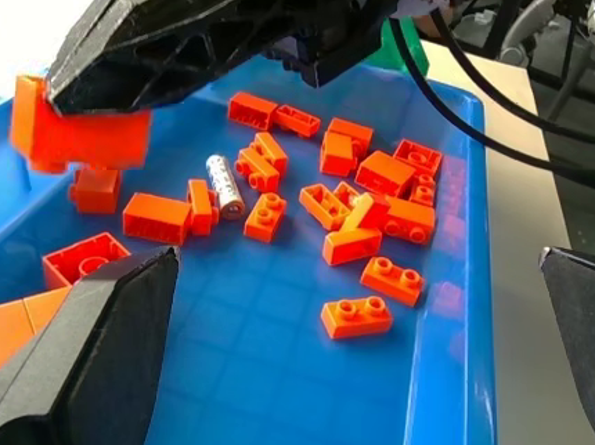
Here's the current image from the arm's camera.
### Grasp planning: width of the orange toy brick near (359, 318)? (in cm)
About 1.7 centimetres across.

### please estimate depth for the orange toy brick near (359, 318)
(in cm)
It's 25.2 centimetres away.

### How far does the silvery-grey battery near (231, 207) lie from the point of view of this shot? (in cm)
About 29.8 centimetres from the camera.

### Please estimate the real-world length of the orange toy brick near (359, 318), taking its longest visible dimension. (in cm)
Probably 3.2 centimetres.

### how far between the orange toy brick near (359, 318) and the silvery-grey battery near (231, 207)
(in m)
Close to 0.096 metres.

